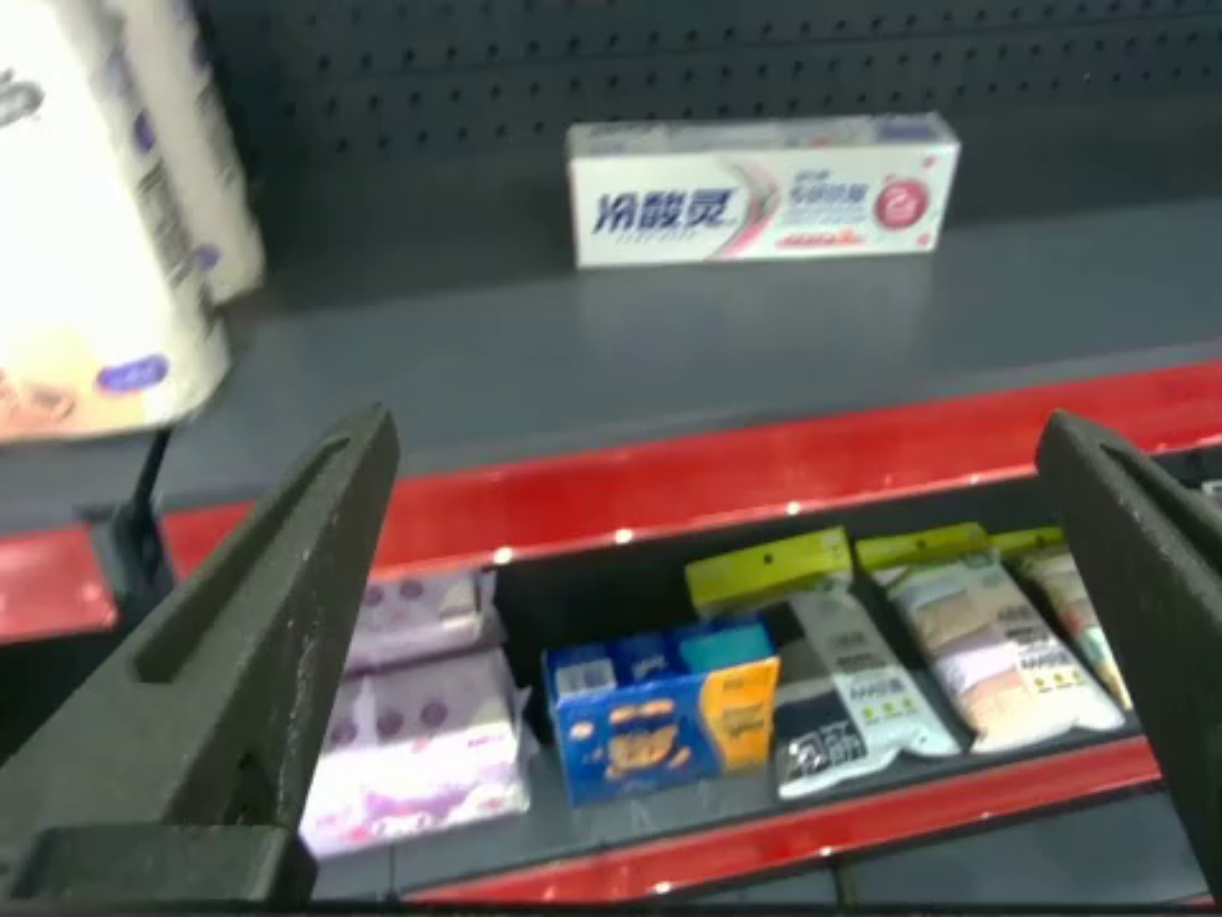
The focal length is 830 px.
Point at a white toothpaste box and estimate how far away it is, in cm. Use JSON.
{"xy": [805, 187], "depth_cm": 41.7}
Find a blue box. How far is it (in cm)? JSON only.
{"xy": [658, 696], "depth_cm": 58.0}
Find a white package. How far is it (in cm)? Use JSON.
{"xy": [31, 327], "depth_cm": 31.5}
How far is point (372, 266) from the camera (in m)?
0.45
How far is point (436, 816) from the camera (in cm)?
62.4
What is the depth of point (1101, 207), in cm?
48.5
